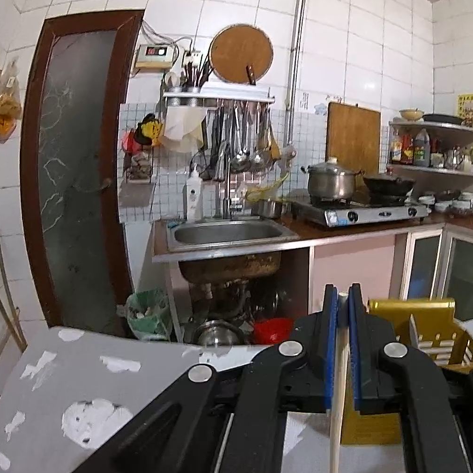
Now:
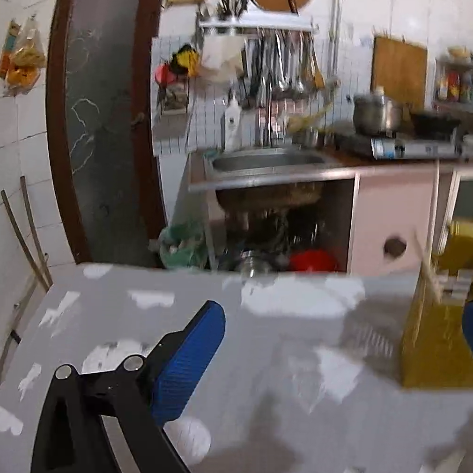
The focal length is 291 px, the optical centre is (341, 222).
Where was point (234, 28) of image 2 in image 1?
[196, 99]
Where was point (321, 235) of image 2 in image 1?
[282, 302]
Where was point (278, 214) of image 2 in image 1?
[239, 284]
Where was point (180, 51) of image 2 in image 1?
[144, 121]
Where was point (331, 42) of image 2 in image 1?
[287, 112]
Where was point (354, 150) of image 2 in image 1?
[309, 219]
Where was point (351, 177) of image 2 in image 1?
[307, 247]
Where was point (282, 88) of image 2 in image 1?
[240, 160]
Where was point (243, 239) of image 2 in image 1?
[207, 308]
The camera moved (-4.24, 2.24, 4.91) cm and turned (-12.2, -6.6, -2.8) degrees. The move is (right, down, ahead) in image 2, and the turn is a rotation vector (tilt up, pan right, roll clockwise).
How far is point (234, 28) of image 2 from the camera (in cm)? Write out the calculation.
Same point in image 1: (196, 99)
Lens distortion: too large to triangulate
Depth ≈ 104.6 cm
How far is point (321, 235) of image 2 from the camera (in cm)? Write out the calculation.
Same point in image 1: (282, 302)
Lens distortion: small
Corrected for the turn = (282, 302) rotated by (12.2, 6.6, 2.8) degrees = (316, 235)
Parallax in x = 316 − 321 = -5 px, too small to triangulate
Depth ≈ 144.8 cm
